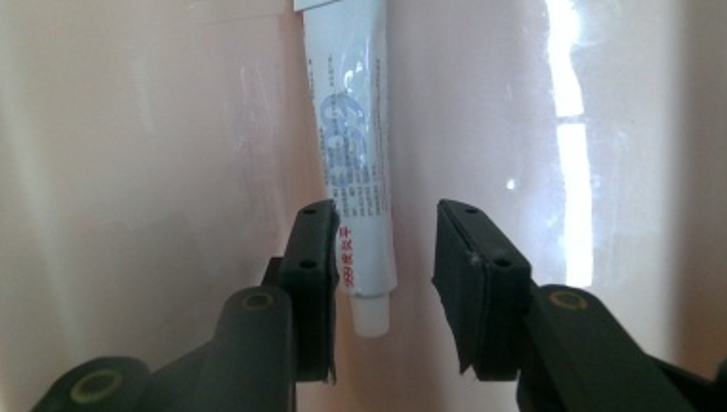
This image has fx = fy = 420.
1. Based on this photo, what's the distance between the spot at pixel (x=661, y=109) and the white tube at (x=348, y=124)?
10.6 cm
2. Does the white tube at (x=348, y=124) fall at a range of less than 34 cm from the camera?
yes
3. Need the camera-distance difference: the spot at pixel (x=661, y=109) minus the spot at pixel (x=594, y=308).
7.4 cm
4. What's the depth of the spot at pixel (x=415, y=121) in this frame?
16.1 cm
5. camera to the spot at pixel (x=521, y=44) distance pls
14.9 cm
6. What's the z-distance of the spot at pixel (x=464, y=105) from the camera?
15.6 cm
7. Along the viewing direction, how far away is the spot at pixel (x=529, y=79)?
15.0 cm
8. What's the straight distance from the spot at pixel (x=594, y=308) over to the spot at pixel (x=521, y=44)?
11.0 cm
